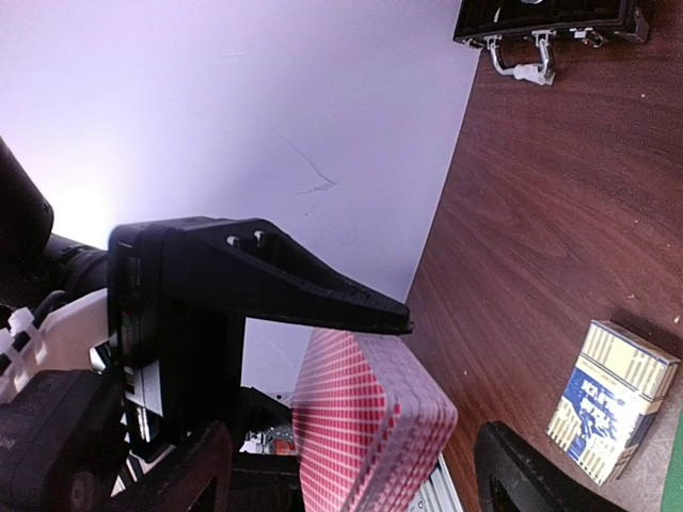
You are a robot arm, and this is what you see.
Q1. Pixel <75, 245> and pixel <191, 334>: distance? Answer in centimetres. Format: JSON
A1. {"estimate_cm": 9.0}

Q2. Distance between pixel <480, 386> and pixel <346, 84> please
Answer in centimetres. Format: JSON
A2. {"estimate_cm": 41.3}

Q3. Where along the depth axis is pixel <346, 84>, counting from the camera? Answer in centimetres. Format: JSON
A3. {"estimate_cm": 46.2}

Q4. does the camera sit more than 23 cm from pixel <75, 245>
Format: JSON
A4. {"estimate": false}

